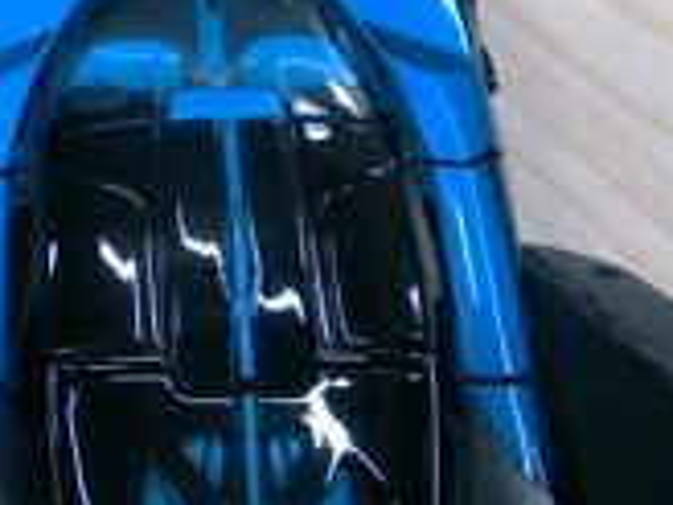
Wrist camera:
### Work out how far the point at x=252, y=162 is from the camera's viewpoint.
3.0 in

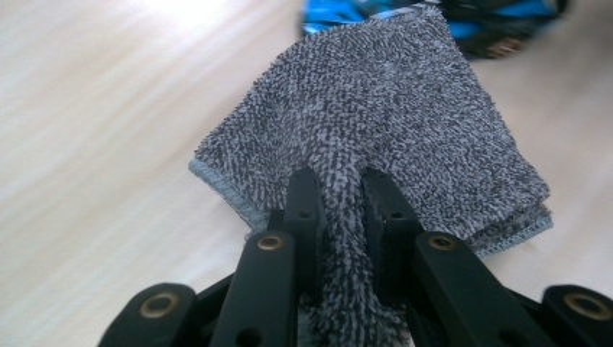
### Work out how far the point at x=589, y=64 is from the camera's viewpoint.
7.8 in

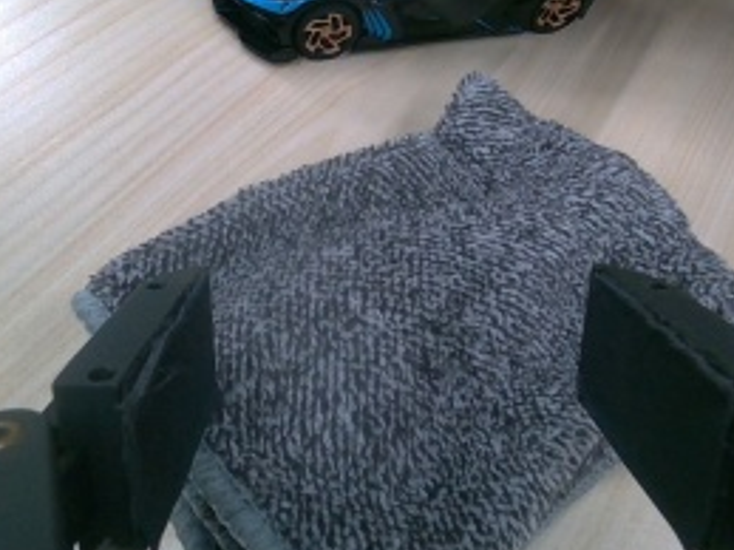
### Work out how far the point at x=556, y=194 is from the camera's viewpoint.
6.7 in

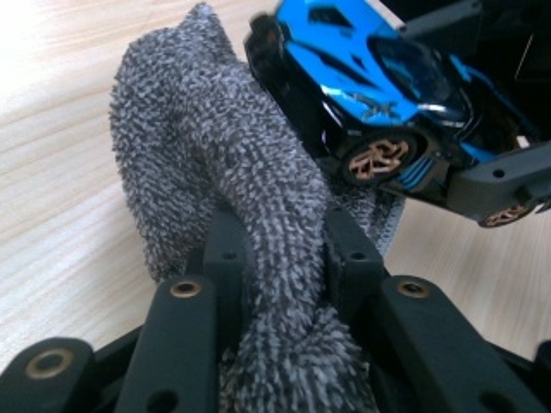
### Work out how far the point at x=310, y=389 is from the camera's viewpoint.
2.6 in

